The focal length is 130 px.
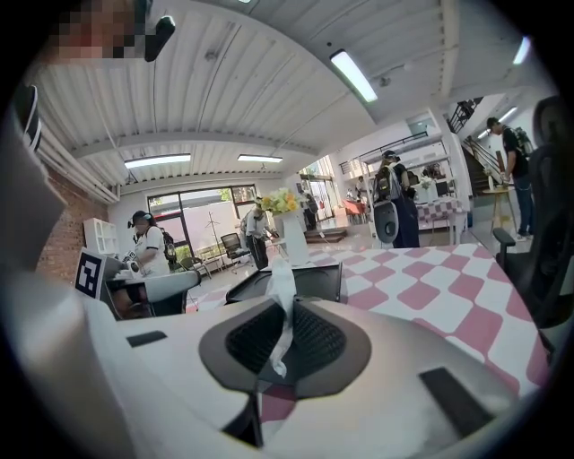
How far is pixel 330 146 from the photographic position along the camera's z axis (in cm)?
371.5

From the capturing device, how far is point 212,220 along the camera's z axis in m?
3.811

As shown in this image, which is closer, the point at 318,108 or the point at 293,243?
the point at 293,243

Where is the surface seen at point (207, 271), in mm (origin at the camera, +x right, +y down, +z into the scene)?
(-2087, 1164, 3159)

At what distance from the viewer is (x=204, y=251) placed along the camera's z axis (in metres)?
3.729

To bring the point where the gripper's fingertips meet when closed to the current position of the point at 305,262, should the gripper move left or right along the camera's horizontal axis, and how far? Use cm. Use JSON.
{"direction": "right", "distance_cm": 8.5}

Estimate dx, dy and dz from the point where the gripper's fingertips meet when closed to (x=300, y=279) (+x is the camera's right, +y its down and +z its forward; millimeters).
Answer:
(36, 66, 189)

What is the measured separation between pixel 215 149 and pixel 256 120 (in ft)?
3.919

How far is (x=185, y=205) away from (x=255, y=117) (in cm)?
322.8

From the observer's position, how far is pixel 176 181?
3122 millimetres

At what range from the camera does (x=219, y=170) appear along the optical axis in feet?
12.341

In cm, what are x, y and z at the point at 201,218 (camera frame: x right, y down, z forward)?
(-267.8, -26.7, 380.5)

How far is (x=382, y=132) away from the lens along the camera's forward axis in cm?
526.5

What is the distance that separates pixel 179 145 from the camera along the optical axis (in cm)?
202.5

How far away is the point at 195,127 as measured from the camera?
1.773 meters

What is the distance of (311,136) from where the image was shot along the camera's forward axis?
316.0 centimetres

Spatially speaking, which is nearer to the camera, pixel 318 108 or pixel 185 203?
pixel 318 108

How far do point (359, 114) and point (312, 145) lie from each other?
1.621 metres

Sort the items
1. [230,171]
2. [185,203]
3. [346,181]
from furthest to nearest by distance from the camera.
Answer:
[346,181]
[230,171]
[185,203]

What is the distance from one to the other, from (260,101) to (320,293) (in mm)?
2648

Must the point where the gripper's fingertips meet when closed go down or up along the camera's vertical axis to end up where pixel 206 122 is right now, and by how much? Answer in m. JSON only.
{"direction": "up", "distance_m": 1.841}

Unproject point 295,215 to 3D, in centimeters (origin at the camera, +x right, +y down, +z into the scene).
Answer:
(3.5, -4.9, 58.2)

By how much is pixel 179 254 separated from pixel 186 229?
2.588ft

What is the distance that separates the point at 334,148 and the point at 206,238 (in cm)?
479.8

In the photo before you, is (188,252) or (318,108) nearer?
(318,108)

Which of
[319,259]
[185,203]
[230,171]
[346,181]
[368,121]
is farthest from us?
[346,181]

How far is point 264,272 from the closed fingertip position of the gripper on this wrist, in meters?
0.295
